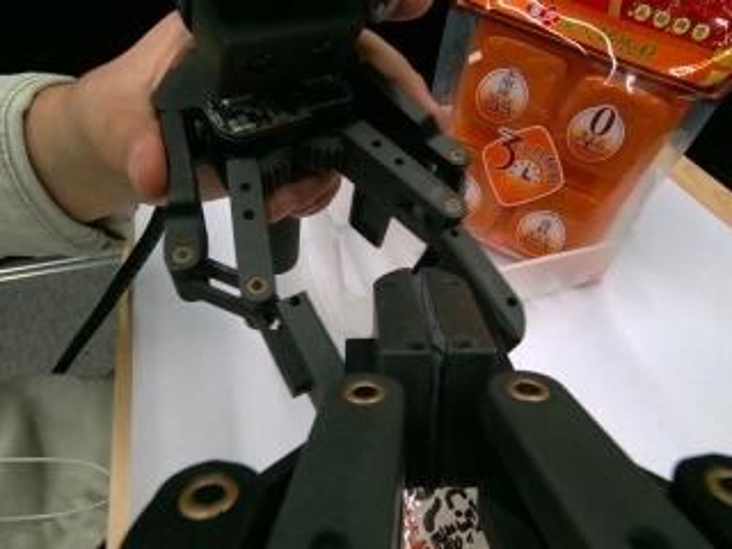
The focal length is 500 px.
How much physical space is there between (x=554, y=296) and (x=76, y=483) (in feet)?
1.150

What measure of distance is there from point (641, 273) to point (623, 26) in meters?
0.190

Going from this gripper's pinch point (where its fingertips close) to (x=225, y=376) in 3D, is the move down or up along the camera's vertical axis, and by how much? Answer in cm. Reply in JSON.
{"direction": "down", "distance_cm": 5.7}

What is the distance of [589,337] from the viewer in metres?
0.348

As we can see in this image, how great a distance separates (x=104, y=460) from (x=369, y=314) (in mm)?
204

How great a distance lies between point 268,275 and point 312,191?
2.06 inches

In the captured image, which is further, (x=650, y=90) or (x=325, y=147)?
(x=650, y=90)

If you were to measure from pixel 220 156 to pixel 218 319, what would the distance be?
210 millimetres

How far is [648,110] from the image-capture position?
0.306 metres

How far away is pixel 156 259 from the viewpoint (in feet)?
1.282

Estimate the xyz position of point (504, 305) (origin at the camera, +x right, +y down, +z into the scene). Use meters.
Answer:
(0.047, 0.010, 0.167)

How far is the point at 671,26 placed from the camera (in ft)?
0.952

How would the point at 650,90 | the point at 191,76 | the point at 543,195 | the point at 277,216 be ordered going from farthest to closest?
the point at 543,195, the point at 650,90, the point at 277,216, the point at 191,76

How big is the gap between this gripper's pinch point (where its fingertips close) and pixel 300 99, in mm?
86

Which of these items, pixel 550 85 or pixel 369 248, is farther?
pixel 369 248

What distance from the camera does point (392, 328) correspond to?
8.8 cm

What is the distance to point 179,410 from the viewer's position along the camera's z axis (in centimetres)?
30.3

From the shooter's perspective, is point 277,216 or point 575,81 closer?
point 277,216

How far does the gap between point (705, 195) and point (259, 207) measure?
513 mm

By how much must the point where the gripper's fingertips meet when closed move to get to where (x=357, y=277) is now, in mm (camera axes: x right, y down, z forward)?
(-17, -6, 270)

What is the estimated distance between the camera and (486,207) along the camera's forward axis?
37.6cm

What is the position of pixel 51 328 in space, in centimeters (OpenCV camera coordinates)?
(-75.3, 12.9, 119.3)

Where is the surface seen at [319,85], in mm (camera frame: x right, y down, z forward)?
(-15, -62, 163)

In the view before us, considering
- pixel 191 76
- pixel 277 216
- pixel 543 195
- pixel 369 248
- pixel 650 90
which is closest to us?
pixel 191 76

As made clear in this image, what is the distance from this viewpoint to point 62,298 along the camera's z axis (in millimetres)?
1257

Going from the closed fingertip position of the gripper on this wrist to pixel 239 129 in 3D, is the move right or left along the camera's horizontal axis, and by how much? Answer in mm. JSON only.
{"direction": "left", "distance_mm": 49}

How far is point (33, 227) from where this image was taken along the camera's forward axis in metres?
0.261
